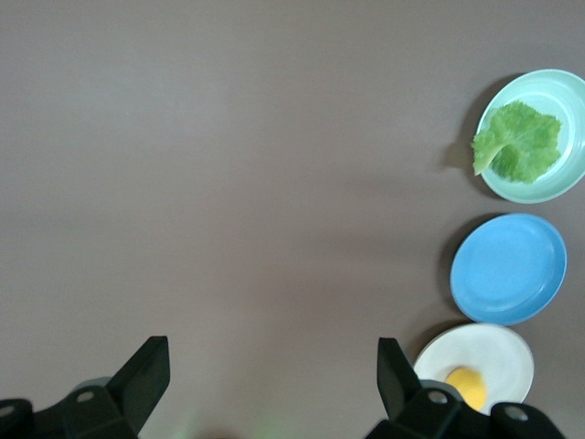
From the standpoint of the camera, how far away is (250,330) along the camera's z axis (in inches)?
24.51

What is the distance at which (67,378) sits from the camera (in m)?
0.63

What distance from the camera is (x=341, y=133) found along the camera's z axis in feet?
1.79

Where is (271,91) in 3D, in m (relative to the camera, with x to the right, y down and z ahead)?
(-0.037, -0.196, 0.528)

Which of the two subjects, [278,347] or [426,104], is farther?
[278,347]

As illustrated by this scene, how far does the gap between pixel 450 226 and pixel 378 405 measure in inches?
14.41

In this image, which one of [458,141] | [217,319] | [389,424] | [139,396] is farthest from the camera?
[217,319]

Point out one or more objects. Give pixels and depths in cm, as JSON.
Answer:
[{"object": "mint plate", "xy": [559, 183], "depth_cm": 56.4}, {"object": "lemon", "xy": [467, 384], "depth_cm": 62.5}, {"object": "lettuce", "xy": [518, 140], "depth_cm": 53.9}, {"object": "beige plate", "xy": [483, 347], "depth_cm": 64.3}, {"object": "blue plate", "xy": [507, 271], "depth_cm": 60.7}]

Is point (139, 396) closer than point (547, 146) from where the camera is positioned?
Yes

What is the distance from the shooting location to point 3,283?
1.919ft

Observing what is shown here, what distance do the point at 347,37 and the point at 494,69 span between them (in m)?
0.23

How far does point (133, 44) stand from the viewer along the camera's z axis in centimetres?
50.5

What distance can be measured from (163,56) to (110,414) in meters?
0.53

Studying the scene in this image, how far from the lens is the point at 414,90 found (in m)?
0.54

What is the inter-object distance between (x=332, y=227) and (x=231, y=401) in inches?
14.91

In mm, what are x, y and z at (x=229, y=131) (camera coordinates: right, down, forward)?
(-100, -141, 540)

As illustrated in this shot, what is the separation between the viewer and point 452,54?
526 millimetres

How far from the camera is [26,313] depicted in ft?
1.97
